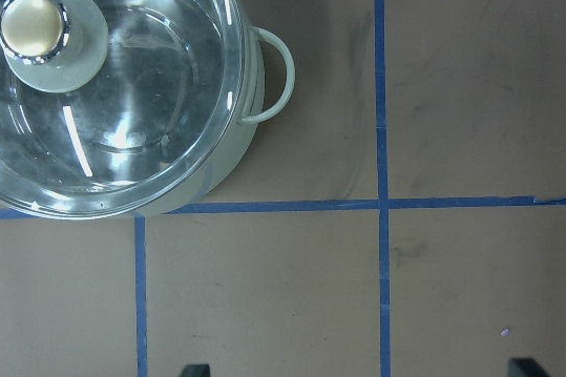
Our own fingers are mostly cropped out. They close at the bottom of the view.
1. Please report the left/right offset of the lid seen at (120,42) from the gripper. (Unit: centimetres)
left by 17.1 centimetres
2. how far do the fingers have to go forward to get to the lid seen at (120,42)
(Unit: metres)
around 0.241 metres
